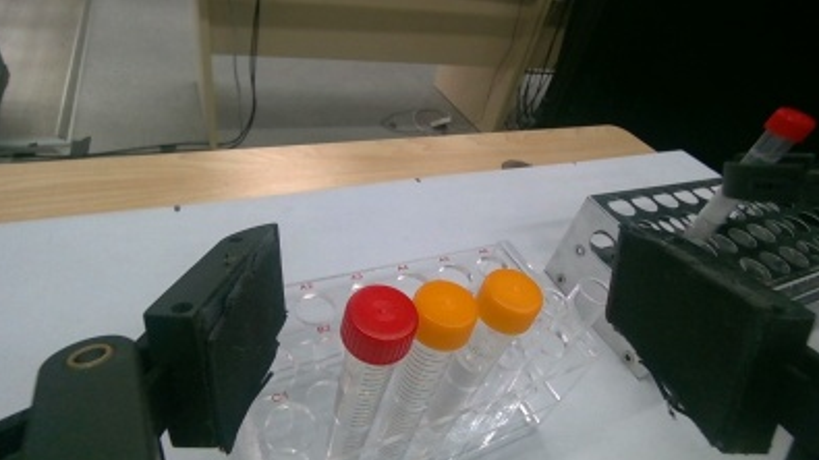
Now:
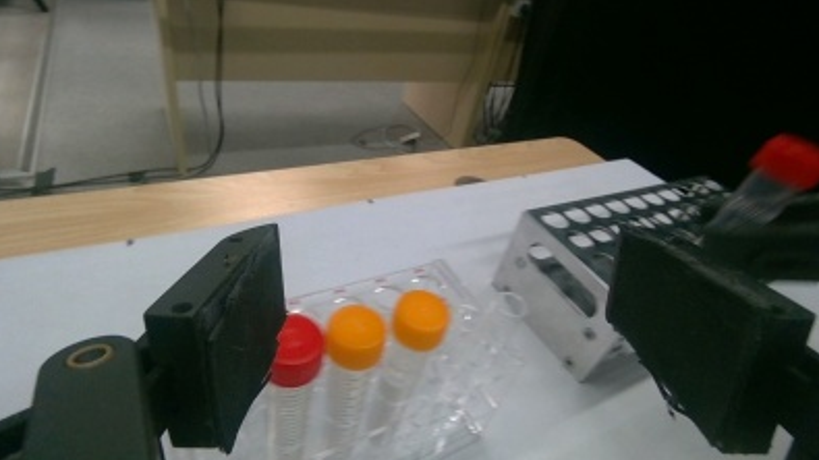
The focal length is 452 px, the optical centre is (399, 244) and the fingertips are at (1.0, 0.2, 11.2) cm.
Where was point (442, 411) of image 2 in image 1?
[504, 401]
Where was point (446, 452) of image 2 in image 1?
[499, 444]
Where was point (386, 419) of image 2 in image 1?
[455, 405]
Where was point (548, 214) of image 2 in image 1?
[615, 200]
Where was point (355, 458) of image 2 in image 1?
[412, 447]
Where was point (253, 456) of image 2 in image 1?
[319, 435]
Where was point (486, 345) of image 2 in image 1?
[558, 333]
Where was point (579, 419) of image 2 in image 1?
[638, 418]
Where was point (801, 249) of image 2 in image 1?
out of view
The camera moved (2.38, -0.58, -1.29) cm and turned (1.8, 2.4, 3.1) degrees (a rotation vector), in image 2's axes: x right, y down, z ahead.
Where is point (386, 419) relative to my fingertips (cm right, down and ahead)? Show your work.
Same point in image 1: (455, 405)
Lens distortion: small
With the camera's turn undone = (455, 405) rotated by (-1.8, -2.4, -3.1) degrees = (445, 418)
Parallax in x = 445 - 386 = 59 px
Pixels from centre = 445 - 399 = 46 px
Depth = (focal length × move right - pixels from centre × move ahead) / parallax = (452 × 2.38 - 46 × (-1.29)) / 59 = (1075.76 - (-59.34)) / 59 = 1135.1 / 59 = 19.2 cm
Right of the camera = (x - centre x) × depth / focal length = (386 - 399) × 19.2 / 452 = -0.6 cm
Down from the camera = (y - centre y) × depth / focal length = (419 - 244) × 19.2 / 452 = 7.4 cm
Offset = (right, down, depth) - fingertips = (-0.6, 7.4, 19.2) - (1.0, 0.2, 11.2) = (-1.6, 7.2, 8.0) cm
Is that point where the fingertips would close? no
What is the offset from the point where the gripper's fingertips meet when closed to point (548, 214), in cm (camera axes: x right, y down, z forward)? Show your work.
Same point in image 1: (615, 200)
Lens distortion: small
With the camera's turn undone = (615, 200) rotated by (-1.8, -2.4, -3.1) degrees = (589, 204)
Parallax in x = 589 - 548 = 41 px
Pixels from centre = 589 - 399 = 190 px
Depth = (focal length × move right - pixels from centre × move ahead) / parallax = (452 × 2.38 - 190 × (-1.29)) / 41 = (1075.76 - (-245.1)) / 41 = 1320.86 / 41 = 32.2 cm
Right of the camera = (x - centre x) × depth / focal length = (548 - 399) × 32.2 / 452 = 10.6 cm
Down from the camera = (y - centre y) × depth / focal length = (214 - 244) × 32.2 / 452 = -2.1 cm
Offset = (right, down, depth) - fingertips = (10.6, -2.1, 32.2) - (1.0, 0.2, 11.2) = (9.6, -2.3, 21.0) cm
Is that point where the fingertips would close? no
